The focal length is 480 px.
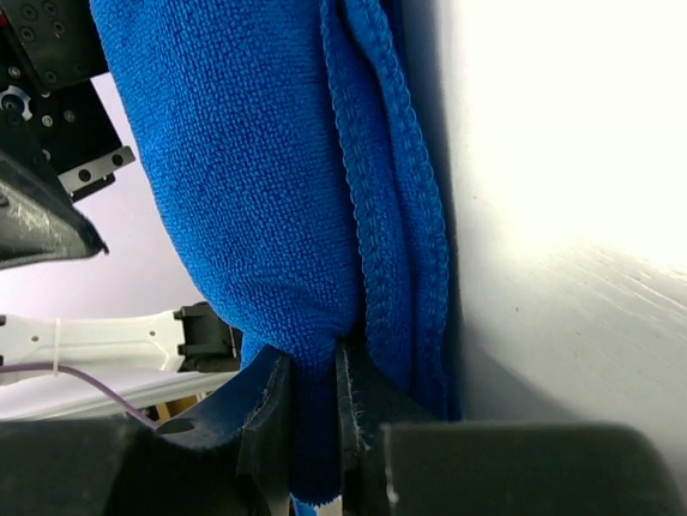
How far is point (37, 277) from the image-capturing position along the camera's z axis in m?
0.81

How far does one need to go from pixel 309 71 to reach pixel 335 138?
0.051 feet

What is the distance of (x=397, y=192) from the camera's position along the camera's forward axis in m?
0.11

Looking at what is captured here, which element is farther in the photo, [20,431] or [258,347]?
[258,347]

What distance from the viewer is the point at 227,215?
0.373 ft

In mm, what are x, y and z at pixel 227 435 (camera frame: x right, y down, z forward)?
(-16, 25, 65)

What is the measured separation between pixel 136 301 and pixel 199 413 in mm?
887

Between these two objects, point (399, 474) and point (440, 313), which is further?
point (440, 313)

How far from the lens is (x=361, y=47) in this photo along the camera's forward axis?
106mm

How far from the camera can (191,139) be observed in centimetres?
10.9

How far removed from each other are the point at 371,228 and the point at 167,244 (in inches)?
32.07

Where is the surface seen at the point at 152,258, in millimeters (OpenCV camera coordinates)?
(-349, 1, 859)

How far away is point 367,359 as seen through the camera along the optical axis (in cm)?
10.8

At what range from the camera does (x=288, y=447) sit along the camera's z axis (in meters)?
0.10

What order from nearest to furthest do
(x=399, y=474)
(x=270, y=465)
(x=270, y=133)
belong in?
(x=399, y=474), (x=270, y=465), (x=270, y=133)

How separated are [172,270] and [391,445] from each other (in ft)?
2.98

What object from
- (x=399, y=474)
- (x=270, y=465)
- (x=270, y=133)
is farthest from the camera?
(x=270, y=133)

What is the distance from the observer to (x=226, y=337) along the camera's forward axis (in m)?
0.61

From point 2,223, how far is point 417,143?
0.494 feet

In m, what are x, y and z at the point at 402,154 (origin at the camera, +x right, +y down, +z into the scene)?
(0.013, -0.024, 0.109)

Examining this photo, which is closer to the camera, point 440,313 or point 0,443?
point 0,443

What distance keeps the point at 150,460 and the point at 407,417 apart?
0.05 metres

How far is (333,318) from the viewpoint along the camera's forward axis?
4.53 inches
